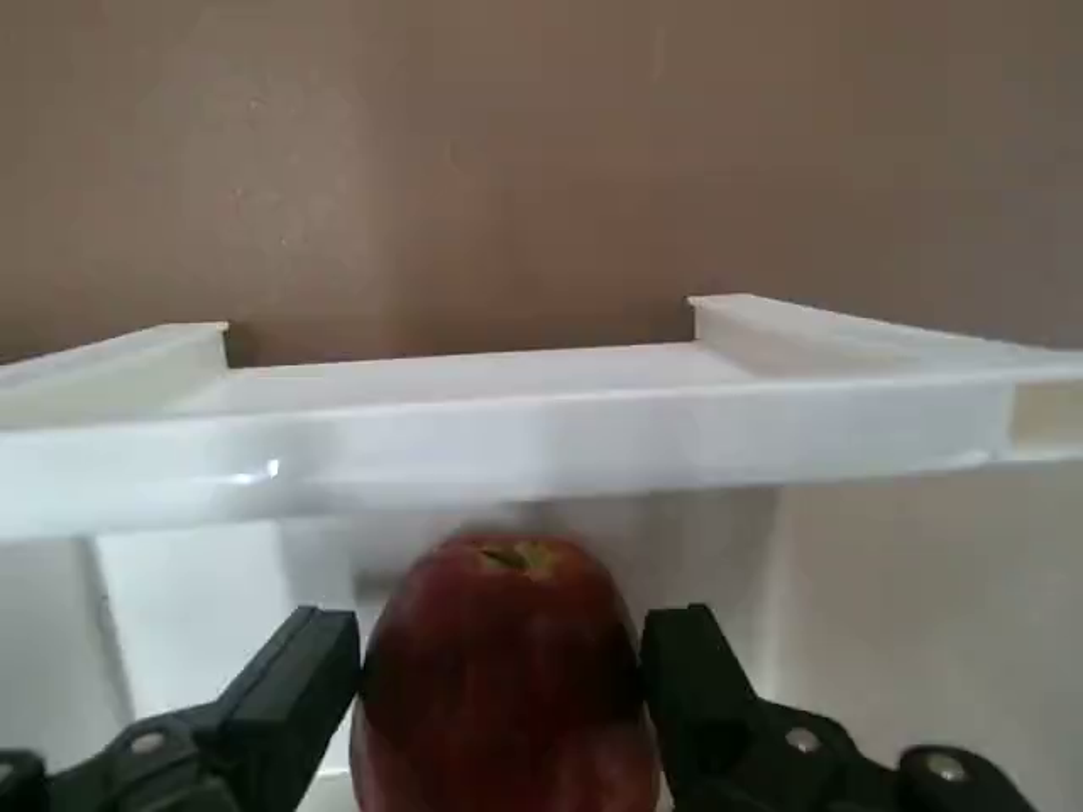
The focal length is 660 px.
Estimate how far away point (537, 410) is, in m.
0.068
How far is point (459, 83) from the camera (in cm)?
15.9
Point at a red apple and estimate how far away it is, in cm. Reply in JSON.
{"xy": [501, 706], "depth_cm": 12.0}
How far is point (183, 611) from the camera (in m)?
0.183
